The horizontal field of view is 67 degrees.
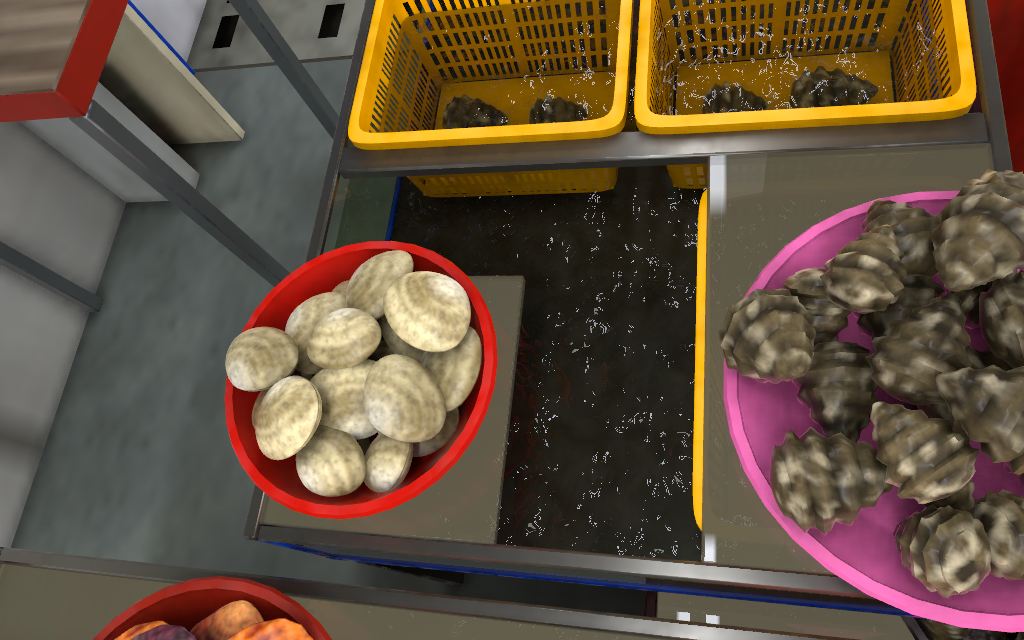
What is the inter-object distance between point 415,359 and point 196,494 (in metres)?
1.094

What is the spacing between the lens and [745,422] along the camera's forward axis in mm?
713

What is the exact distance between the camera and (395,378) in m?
0.742

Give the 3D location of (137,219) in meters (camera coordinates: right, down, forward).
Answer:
(-0.993, -0.266, 2.034)

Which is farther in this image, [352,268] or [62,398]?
[62,398]

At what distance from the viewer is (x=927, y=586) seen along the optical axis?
0.620 metres

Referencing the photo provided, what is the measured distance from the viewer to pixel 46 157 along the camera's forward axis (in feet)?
5.976

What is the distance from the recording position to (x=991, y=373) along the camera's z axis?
1.877 ft

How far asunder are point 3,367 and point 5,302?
5.73 inches

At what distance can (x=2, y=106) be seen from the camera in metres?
1.117

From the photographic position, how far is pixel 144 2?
6.751 ft

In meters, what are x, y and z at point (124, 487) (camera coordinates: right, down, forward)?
(-0.872, 0.377, 1.728)

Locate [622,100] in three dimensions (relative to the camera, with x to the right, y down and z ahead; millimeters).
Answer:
(131, -260, 910)

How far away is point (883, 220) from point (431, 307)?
433mm

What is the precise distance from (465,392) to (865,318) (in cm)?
38.2

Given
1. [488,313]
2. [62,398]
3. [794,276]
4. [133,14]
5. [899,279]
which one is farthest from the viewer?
[62,398]

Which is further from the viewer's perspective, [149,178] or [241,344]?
[149,178]

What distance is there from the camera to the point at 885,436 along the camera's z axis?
61.0 centimetres

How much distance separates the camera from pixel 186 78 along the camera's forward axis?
1832 mm

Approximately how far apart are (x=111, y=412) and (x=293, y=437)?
4.307ft

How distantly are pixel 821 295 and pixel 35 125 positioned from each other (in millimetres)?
1782

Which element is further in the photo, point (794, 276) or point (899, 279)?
point (794, 276)

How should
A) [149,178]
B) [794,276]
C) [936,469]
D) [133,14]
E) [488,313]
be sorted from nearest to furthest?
[936,469] → [794,276] → [488,313] → [149,178] → [133,14]
